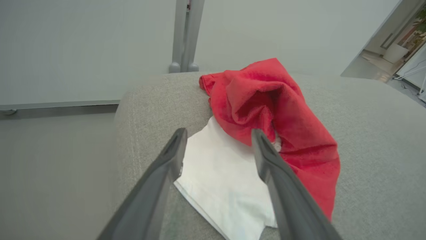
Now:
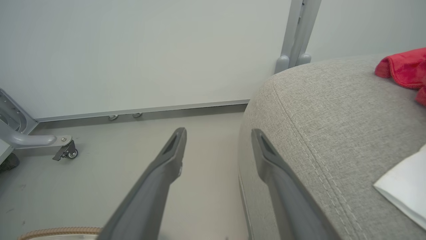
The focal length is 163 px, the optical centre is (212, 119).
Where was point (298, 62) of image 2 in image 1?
[187, 70]
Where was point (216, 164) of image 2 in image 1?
[107, 163]
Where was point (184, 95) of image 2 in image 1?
[72, 91]
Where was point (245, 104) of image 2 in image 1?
hidden
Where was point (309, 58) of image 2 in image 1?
[197, 68]
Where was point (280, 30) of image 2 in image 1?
[169, 40]
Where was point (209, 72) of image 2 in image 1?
[100, 69]
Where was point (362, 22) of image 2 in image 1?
[233, 45]
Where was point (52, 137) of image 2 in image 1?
out of view
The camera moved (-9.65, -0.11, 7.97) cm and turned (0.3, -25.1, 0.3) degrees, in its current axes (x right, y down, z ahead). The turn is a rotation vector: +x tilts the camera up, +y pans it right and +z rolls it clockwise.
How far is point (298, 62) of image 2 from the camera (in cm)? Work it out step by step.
Match in image 1: (187, 70)
Lens distortion: small
Corrected for the turn = (187, 70) rotated by (-0.3, 25.1, -0.3) degrees = (260, 69)
Disparity in x = 260 - 298 = -38 px
Pixels from centre = 260 - 212 = 48 px
Depth = (focal length * move right - pixels from centre * move ahead) / disparity = (163 * (-9.65) - 48 * 7.97) / (-38) = (-1572.95 - 382.56) / (-38) = -1955.51 / (-38) = 51.5 cm
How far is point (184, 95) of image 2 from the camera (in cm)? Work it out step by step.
Match in image 1: (72, 91)
Lens distortion: too large to triangulate
Depth by eye ~ 57.9 cm
